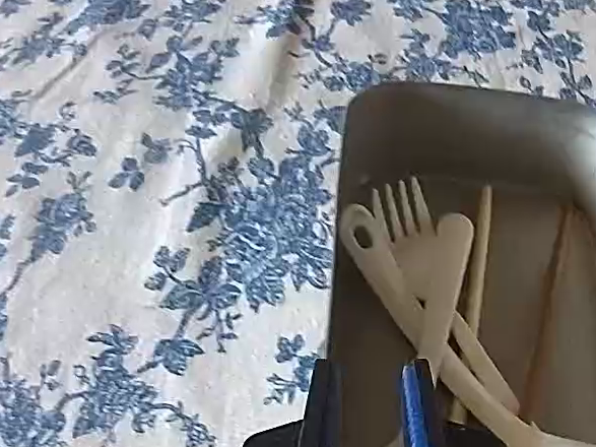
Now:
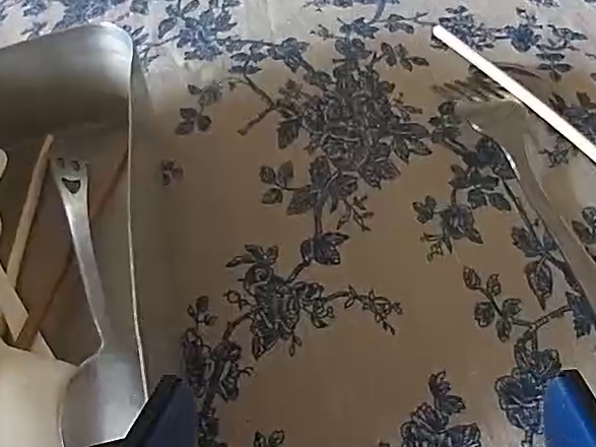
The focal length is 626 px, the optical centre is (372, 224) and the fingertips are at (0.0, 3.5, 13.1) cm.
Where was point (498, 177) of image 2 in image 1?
out of view
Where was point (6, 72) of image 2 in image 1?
[484, 116]
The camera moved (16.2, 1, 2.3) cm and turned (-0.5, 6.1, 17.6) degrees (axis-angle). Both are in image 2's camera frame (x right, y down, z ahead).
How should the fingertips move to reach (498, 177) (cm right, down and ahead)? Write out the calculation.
Same point in image 1: out of view, so can't triangulate
Estimated depth ~ 24.9 cm
Right of the camera = (x - centre x) * depth / focal length = (498 - 372) * 24.9 / 626 = 5.0 cm
Down from the camera = (y - centre y) * depth / focal length = (177 - 224) * 24.9 / 626 = -1.9 cm
Offset = (right, down, depth) - fingertips = (5.0, -1.9, 24.9) - (0.0, 3.5, 13.1) = (5.0, -5.4, 11.8) cm
Between the fingers? no
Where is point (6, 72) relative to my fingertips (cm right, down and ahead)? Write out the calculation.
Same point in image 1: (484, 116)
Lens distortion: too large to triangulate
Estimated depth ~ 23.3 cm
Right of the camera ~ -15.9 cm
Down from the camera ~ -6.6 cm
Offset = (right, down, depth) - fingertips = (-15.9, -6.6, 23.3) - (0.0, 3.5, 13.1) = (-15.9, -10.1, 10.2) cm
Between the fingers? no
